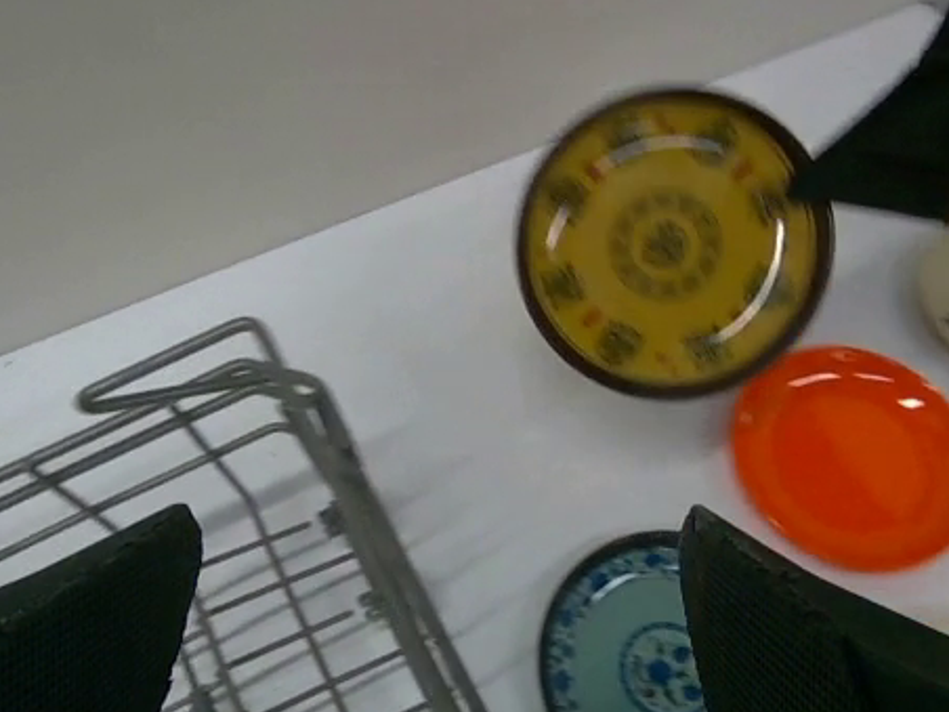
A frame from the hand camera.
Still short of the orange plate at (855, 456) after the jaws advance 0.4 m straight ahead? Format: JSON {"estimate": false}
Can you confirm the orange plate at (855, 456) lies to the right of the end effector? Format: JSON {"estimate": true}
